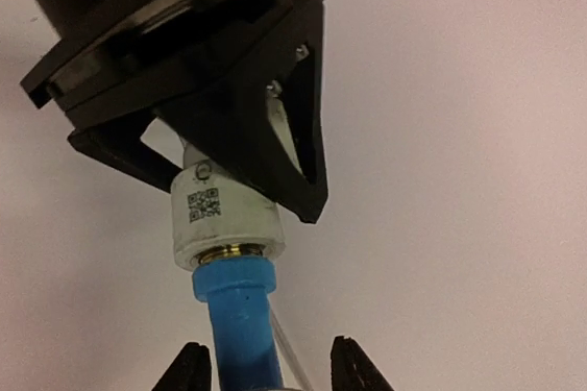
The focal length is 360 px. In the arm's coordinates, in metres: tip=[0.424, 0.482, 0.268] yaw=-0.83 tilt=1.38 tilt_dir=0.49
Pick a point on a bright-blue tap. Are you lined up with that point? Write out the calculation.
Bright-blue tap: pixel (242, 322)
Where the gripper would land if lowered vertically: (268, 358)
Error right in the image ≈ -0.009 m
Error up in the image ≈ 0.010 m
Image right, in the arm's axes = (cos(yaw), sin(yaw)) = (cos(-0.83), sin(-0.83)) = (0.675, -0.738)
Image up, in the arm's axes = (-sin(yaw), cos(yaw)) = (0.738, 0.675)
Move = error right * image right + error up * image up = -0.009 * (0.675, -0.738) + 0.010 * (0.738, 0.675) = (0.001, 0.013) m
New position = tip + move = (0.424, 0.482) + (0.001, 0.013) = (0.425, 0.495) m
Distance to move = sqrt(0.001^2 + 0.013^2) = 0.013 m
Lined up (within 0.02 m)? 0.013 < 0.02, so yes
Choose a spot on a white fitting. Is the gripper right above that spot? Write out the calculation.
White fitting: pixel (226, 218)
Where the gripper would land if lowered vertically: (268, 358)
Error right in the image ≈ -0.023 m
Error up in the image ≈ 0.037 m
Image right, in the arm's axes = (cos(yaw), sin(yaw)) = (cos(-0.83), sin(-0.83)) = (0.675, -0.738)
Image up, in the arm's axes = (-sin(yaw), cos(yaw)) = (0.738, 0.675)
Move = error right * image right + error up * image up = -0.023 * (0.675, -0.738) + 0.037 * (0.738, 0.675) = (0.012, 0.042) m
New position = tip + move = (0.424, 0.482) + (0.012, 0.042) = (0.436, 0.524) m
Distance to move = sqrt(0.012^2 + 0.042^2) = 0.044 m
Lined up (within 0.02 m)? 0.044 >= 0.02, so no
